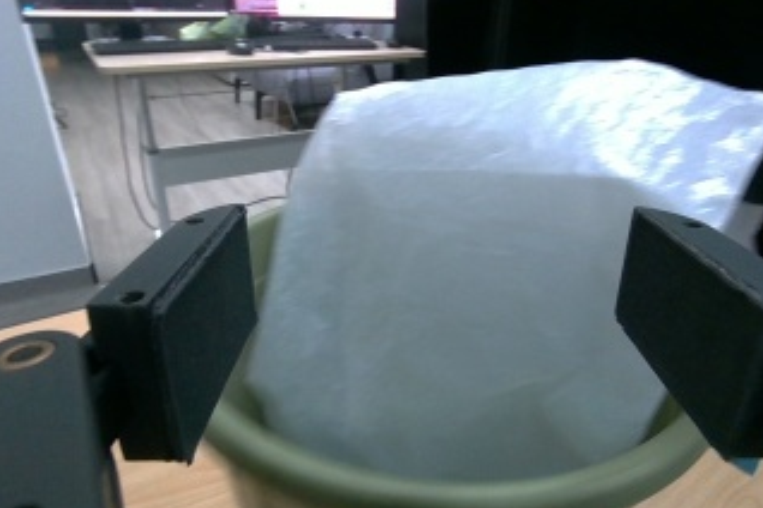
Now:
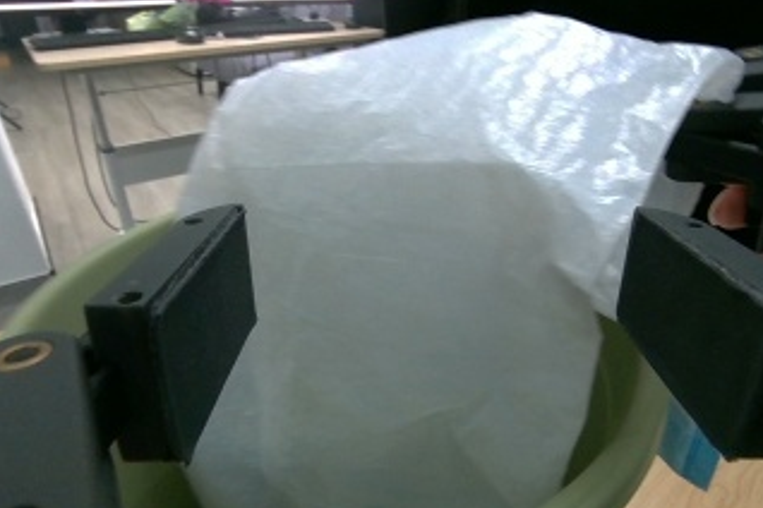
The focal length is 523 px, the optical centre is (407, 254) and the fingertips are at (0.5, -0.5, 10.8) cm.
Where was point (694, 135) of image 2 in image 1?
out of view
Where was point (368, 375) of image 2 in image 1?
[466, 349]
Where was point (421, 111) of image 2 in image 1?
[534, 132]
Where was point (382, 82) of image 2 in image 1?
[497, 106]
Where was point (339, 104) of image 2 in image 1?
[456, 121]
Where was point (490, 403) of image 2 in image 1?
[576, 376]
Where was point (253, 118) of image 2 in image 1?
[369, 129]
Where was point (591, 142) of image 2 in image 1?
[686, 166]
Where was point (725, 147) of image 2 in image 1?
out of view
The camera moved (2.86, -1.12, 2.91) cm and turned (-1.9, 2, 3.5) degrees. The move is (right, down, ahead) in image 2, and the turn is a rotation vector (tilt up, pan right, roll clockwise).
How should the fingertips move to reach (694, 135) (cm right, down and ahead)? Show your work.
Same point in image 1: out of view, so can't triangulate
Depth by eye ≈ 13.9 cm
Right of the camera = (x − centre x) × depth ÷ focal length = (694 − 407) × 13.9 ÷ 523 = 7.6 cm
Down from the camera = (y − centre y) × depth ÷ focal length = (135 − 254) × 13.9 ÷ 523 = -3.2 cm
From the fingertips = (right, down, depth) − fingertips = (7.6, -3.2, 13.9) − (0.5, -0.5, 10.8) = (7.1, -2.7, 3.1) cm
Between the fingers? no
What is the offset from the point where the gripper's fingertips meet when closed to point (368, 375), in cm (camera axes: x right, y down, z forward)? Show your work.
Same point in image 1: (466, 349)
Lens distortion: small
With the camera's turn undone = (466, 349) rotated by (1.9, -2, -3.5) degrees = (452, 328)
Shift in x = 452 − 368 = 84 px
Pixels from centre = 452 − 407 = 45 px
Depth = (focal length × move right − pixels from centre × move ahead) ÷ shift = (523 × 2.86 − 45 × 2.91) ÷ 84 = (1495.78 − 130.95) ÷ 84 = 1364.83 ÷ 84 = 16.2 cm
Right of the camera = (x − centre x) × depth ÷ focal length = (368 − 407) × 16.2 ÷ 523 = -1.2 cm
Down from the camera = (y − centre y) × depth ÷ focal length = (375 − 254) × 16.2 ÷ 523 = 3.7 cm
From the fingertips = (right, down, depth) − fingertips = (-1.2, 3.7, 16.2) − (0.5, -0.5, 10.8) = (-1.7, 4.2, 5.4) cm
Between the fingers? no
